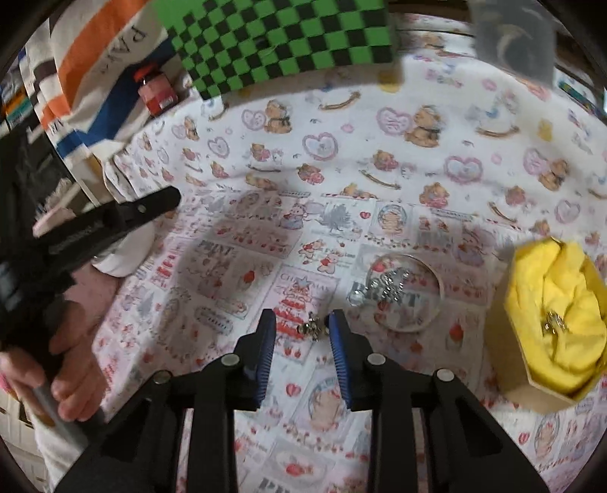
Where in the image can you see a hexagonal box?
(546, 326)

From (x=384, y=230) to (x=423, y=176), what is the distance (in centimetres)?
6.3

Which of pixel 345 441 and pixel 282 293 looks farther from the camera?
pixel 282 293

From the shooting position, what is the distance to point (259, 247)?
0.224 meters

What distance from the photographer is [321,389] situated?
0.439 feet

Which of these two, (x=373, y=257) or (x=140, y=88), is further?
(x=140, y=88)

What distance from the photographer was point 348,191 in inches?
9.24

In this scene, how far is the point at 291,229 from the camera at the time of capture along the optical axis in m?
0.230

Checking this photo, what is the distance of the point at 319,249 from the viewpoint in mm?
206

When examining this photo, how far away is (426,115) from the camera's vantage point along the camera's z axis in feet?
0.439

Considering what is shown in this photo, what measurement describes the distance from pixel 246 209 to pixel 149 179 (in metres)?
0.286

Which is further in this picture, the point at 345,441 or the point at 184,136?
the point at 184,136

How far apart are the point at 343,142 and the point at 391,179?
2.22 inches

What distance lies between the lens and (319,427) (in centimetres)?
11.6

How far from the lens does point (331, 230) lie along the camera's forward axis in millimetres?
216

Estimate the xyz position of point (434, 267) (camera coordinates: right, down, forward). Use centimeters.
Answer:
(10.6, 0.9, 16.4)

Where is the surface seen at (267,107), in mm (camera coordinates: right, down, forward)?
(-32, -138, 182)

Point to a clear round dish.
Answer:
(403,291)

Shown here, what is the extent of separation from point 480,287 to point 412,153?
0.406 feet
